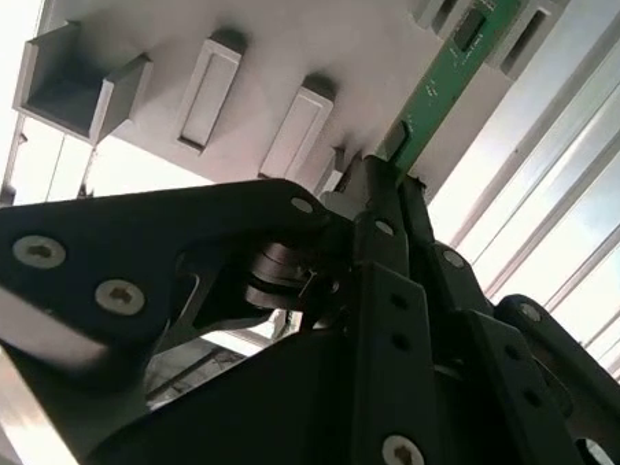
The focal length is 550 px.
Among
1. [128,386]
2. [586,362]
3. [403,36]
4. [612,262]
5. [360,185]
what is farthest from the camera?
[612,262]

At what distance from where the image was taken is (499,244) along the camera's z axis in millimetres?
314

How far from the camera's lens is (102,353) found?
0.071 metres

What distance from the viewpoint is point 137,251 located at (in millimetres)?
85

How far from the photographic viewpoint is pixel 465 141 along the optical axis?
0.907ft

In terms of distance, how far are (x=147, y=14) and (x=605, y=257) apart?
0.928ft

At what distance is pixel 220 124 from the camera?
281 mm

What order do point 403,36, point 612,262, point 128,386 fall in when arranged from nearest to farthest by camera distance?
point 128,386
point 403,36
point 612,262

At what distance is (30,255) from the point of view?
0.077 meters

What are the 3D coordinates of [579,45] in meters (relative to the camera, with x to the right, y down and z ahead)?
(0.130, -0.090, 0.250)

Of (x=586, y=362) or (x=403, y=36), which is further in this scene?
(x=403, y=36)

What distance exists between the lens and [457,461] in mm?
77

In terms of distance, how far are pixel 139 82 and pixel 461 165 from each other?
171 mm

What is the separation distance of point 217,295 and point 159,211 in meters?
0.023

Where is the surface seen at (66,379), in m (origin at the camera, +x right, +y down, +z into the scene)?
(-0.032, 0.019, 0.074)

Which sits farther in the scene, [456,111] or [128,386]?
[456,111]

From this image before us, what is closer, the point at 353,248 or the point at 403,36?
the point at 353,248

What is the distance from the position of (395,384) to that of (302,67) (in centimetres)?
21.3

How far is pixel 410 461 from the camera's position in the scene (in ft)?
0.215

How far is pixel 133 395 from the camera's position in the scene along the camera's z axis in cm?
7.7

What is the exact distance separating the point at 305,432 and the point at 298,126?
8.36 inches

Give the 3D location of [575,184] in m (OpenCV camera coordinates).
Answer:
(0.146, -0.026, 0.288)

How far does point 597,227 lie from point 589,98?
7.9cm
